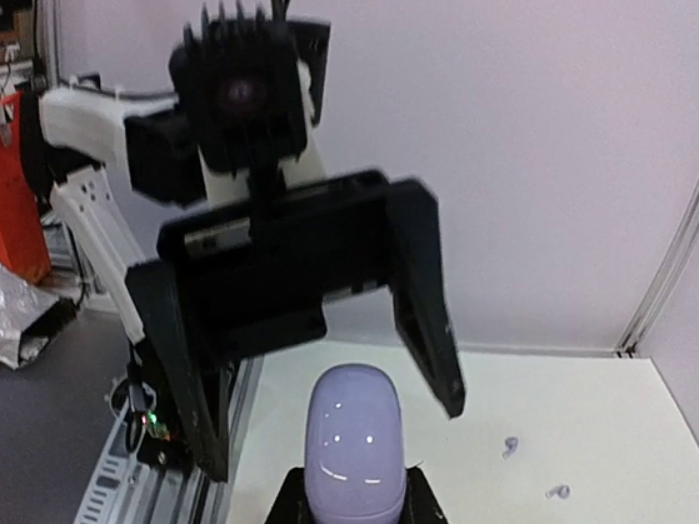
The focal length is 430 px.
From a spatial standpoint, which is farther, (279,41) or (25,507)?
(25,507)

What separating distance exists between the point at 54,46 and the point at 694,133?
95.9cm

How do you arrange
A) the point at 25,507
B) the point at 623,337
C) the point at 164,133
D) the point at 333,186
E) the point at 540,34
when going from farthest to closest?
the point at 623,337 > the point at 540,34 > the point at 25,507 > the point at 164,133 > the point at 333,186

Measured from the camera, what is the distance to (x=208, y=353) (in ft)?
0.523

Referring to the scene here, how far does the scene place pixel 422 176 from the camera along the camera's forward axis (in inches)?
22.34

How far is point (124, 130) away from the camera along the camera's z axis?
262mm

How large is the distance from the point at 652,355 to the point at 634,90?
0.490 meters

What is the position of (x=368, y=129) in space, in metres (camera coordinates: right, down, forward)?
(0.024, -0.171, 0.535)

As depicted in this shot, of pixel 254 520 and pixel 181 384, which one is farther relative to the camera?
pixel 254 520

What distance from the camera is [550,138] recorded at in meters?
0.527

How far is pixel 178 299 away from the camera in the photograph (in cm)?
13.8

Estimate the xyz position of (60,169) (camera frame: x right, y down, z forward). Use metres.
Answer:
(-0.301, -0.098, 0.368)

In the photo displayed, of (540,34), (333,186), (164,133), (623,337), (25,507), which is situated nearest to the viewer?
(333,186)

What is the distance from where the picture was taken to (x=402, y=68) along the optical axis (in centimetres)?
48.8

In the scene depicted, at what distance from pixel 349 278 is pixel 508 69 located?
435 millimetres

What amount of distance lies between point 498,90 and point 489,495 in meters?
0.502

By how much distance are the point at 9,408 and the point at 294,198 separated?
0.568 metres

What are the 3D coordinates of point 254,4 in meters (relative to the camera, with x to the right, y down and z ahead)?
(-0.115, -0.313, 0.446)

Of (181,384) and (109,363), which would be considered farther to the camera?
(109,363)

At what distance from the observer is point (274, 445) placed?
0.478 metres

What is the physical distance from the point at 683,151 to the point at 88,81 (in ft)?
2.678

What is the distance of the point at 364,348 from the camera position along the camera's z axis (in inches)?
25.23

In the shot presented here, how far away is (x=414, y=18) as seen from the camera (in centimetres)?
45.3
